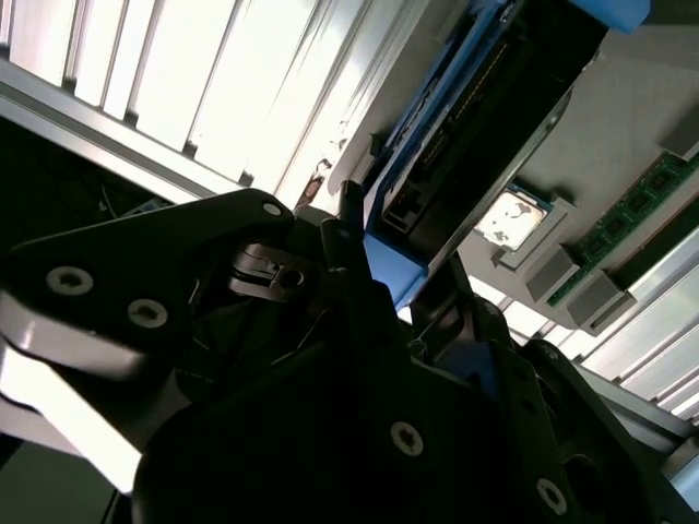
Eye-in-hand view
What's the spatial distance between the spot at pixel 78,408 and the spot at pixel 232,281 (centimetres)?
4.6cm.
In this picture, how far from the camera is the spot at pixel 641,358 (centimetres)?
32.4cm.
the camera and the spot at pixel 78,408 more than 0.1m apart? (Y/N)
N.
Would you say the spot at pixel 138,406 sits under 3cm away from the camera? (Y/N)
N.
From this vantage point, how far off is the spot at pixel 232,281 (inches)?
4.2in.
